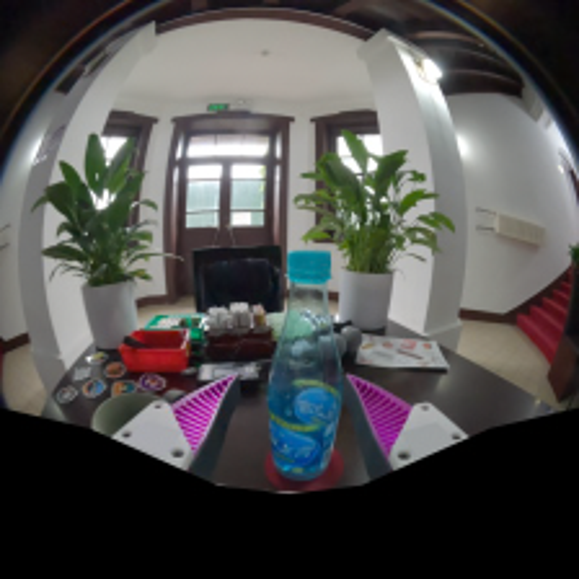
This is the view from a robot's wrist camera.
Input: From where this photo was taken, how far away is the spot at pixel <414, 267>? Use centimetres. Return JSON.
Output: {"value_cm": 116.7}
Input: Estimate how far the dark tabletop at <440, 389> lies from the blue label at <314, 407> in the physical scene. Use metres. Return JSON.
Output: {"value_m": 0.323}
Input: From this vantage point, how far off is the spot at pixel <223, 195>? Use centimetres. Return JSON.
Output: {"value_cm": 324.2}
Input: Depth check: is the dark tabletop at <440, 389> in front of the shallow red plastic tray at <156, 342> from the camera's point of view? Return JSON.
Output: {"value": true}
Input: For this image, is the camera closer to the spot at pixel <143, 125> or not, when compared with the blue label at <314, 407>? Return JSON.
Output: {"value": false}
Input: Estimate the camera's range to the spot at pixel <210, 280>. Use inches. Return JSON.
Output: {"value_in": 39.1}
